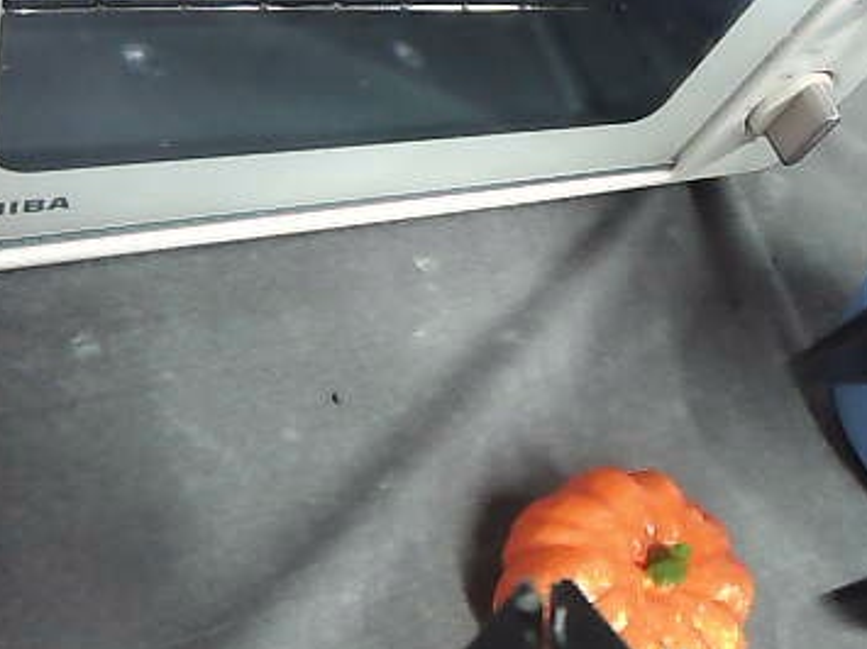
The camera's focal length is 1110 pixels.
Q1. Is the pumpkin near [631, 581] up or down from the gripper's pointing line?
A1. You'd move down.

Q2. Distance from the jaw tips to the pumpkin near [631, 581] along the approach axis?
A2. About 18.3 cm along the axis.

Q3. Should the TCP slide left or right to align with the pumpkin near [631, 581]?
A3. Right, no doubt.

